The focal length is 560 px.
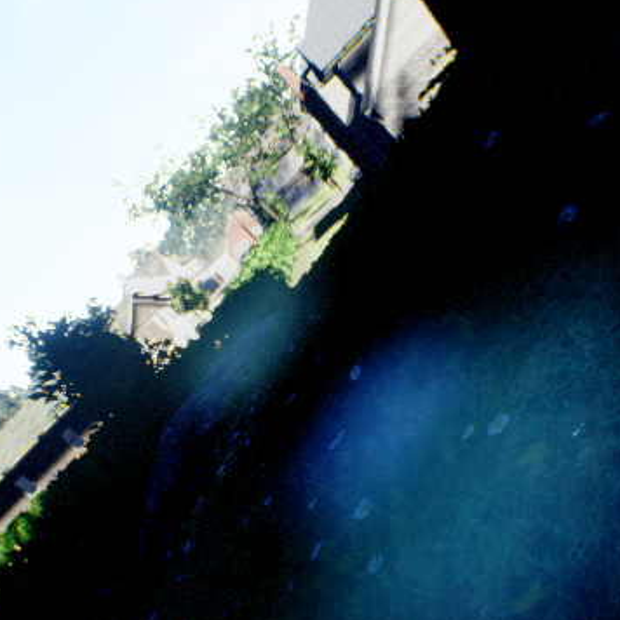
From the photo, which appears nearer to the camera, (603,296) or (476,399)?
(603,296)

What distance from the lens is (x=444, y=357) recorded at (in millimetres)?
1751

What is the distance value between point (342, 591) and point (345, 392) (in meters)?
0.91

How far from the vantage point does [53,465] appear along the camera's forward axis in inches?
1401

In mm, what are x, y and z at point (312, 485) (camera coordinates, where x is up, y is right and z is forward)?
(-699, 9, 2147)

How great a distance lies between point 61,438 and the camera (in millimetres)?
35118

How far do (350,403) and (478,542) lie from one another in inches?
38.6

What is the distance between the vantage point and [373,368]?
213 centimetres

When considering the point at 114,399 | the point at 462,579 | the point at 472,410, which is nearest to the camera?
the point at 462,579

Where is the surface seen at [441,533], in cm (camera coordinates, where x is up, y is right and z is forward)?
(-58, 34, 139)

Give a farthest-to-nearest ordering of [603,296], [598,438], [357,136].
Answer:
[357,136], [603,296], [598,438]

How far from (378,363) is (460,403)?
603mm

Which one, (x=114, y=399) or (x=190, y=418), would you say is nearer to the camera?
(x=190, y=418)

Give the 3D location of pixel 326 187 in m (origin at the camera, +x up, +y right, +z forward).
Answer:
(16.77, 2.26, 80.81)

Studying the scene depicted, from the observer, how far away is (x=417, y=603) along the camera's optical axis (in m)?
1.22

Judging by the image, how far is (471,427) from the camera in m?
1.41

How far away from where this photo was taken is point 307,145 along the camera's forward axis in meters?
56.7

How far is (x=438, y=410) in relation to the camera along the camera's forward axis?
5.16ft

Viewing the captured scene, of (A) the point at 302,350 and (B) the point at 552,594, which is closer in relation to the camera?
(B) the point at 552,594

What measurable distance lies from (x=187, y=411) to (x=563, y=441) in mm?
9152

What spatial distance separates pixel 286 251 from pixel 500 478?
39.5 metres

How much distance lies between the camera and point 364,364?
2.34 m

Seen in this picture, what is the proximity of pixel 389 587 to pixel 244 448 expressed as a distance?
2576 mm
